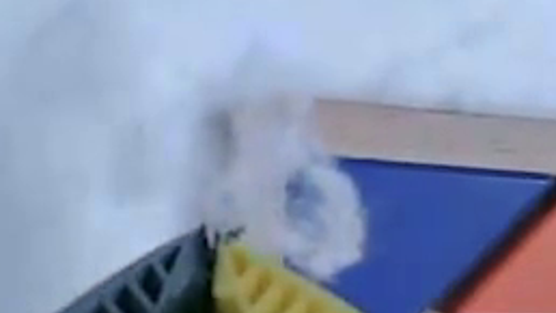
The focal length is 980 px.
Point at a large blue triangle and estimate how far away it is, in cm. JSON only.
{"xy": [436, 219], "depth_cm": 15.7}
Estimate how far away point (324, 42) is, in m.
0.163
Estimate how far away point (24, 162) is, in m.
0.151
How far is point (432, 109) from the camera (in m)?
0.162
